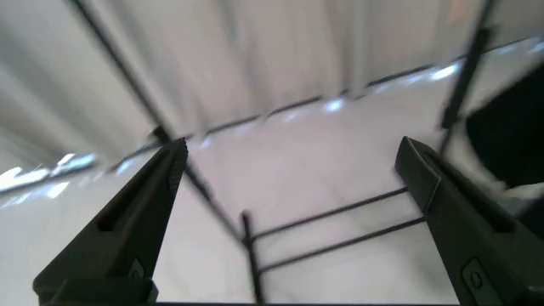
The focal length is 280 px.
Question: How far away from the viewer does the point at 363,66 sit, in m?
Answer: 1.41m

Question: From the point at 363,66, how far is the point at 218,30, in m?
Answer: 0.74m

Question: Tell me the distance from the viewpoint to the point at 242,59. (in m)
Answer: 1.36m

